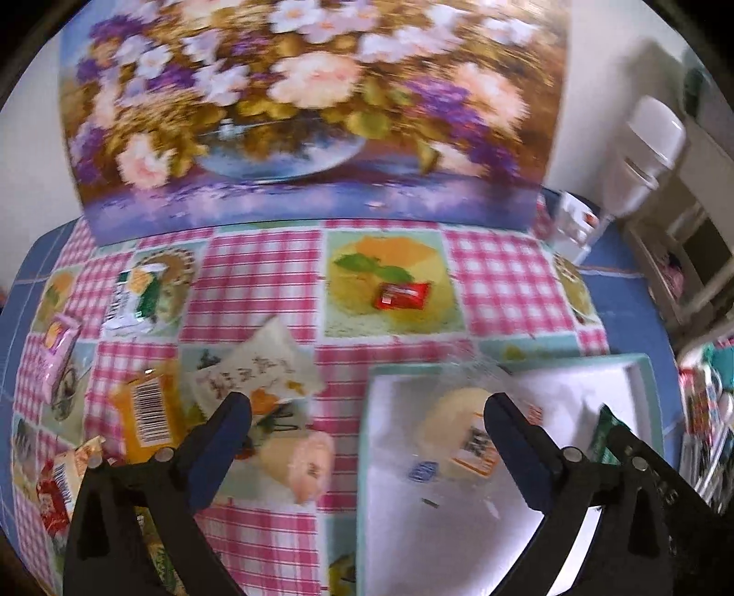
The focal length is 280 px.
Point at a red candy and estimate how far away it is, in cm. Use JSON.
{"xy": [393, 295], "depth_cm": 22.0}
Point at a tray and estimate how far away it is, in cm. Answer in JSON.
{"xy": [454, 547], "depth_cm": 13.7}
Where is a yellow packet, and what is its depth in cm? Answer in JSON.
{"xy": [149, 404], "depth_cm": 14.1}
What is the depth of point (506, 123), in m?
0.20
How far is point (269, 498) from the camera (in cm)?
15.5
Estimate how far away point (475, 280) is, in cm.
24.9
